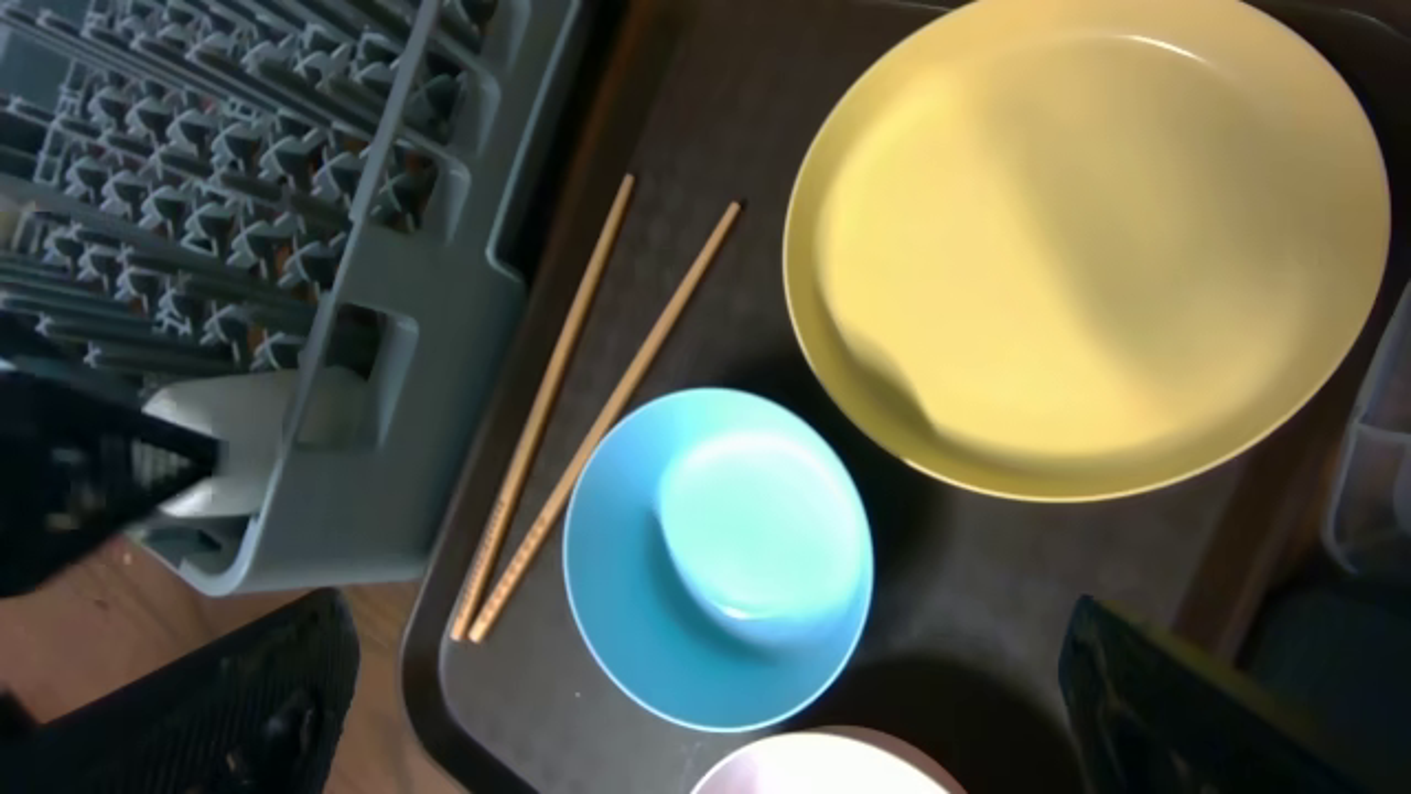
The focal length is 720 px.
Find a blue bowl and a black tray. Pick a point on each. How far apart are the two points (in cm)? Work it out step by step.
Blue bowl: pixel (717, 541), depth ~ 30.2 cm
Black tray: pixel (737, 67), depth ~ 32.5 cm
Offset across the image ~ 21.1 cm
Depth offset = 32.5 - 30.2 = 2.3 cm
Total distance = sqrt(offset across the image**2 + depth offset**2) = sqrt(21.1**2 + 2.3**2) = 21.2 cm
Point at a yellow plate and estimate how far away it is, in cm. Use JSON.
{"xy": [1090, 228], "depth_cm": 25.7}
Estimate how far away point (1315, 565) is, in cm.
21.9
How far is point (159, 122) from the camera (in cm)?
48.6
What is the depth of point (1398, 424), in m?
0.214
